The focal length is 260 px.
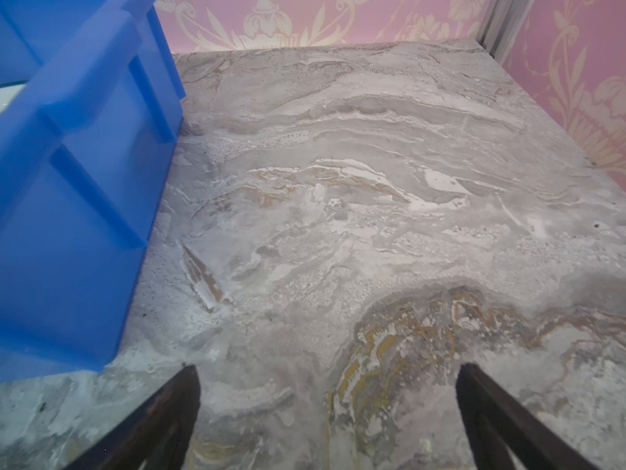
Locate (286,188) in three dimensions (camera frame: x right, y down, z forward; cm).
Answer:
(-2.0, -3.5, 20.9)

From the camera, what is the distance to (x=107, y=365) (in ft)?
0.47

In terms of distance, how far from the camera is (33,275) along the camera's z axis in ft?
0.33

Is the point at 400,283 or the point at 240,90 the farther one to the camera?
the point at 240,90

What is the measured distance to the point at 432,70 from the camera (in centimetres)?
30.4

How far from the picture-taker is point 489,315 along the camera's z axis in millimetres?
147

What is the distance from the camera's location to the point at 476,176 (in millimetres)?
209

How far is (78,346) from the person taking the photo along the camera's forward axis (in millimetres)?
122

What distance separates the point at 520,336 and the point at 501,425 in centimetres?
10.2

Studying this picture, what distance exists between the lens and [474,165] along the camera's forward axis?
0.21 metres

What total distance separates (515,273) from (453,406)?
0.385 feet

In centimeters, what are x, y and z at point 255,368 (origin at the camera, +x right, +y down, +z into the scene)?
(-2.9, 6.4, 14.0)

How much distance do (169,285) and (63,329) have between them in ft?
0.18

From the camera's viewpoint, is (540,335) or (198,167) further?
(198,167)

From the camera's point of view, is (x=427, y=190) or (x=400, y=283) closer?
(x=400, y=283)

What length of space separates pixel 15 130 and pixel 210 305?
10.5cm

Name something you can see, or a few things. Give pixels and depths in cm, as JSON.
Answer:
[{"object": "bin", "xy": [51, 183], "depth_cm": 10.9}]

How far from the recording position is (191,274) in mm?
171
